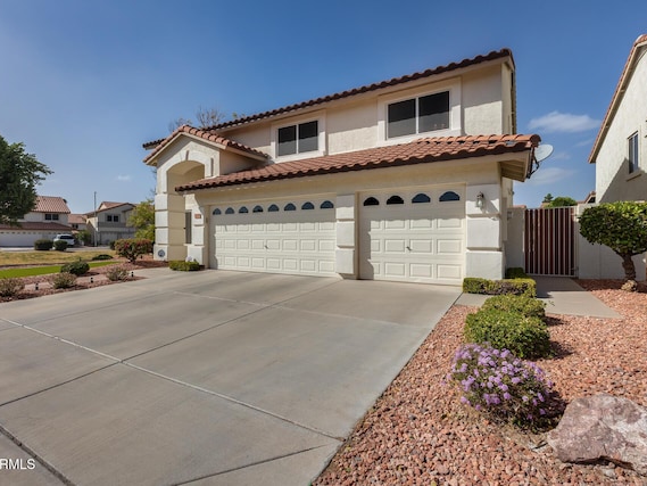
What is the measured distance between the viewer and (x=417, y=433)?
2.84m

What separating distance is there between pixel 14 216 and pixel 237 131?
26104 millimetres

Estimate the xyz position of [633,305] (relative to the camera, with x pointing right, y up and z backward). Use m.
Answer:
(6.50, -1.30, -6.84)

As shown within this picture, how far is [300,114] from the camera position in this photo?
13.3 m

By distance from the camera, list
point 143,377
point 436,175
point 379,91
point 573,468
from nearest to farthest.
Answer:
point 573,468 < point 143,377 < point 436,175 < point 379,91

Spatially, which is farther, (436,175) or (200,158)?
(200,158)

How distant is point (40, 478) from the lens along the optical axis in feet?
7.99

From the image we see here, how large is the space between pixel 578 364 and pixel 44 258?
30.4 metres

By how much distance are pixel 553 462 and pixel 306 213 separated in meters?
9.58

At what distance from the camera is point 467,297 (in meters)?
7.70

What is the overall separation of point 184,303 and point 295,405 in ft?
17.6

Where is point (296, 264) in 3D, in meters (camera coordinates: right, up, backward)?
(-0.99, -0.76, -11.49)

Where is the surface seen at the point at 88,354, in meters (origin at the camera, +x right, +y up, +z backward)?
(-3.54, -1.67, -4.76)

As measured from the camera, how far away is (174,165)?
14895mm

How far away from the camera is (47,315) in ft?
22.5

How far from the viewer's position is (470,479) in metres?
2.31

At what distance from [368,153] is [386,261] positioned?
3.97m

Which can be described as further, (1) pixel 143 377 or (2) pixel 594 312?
(2) pixel 594 312

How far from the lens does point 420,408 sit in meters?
3.21

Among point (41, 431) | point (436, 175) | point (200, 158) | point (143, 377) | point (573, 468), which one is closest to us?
point (573, 468)

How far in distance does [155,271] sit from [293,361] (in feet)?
35.5

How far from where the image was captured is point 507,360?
3096mm

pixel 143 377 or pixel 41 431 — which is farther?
pixel 143 377
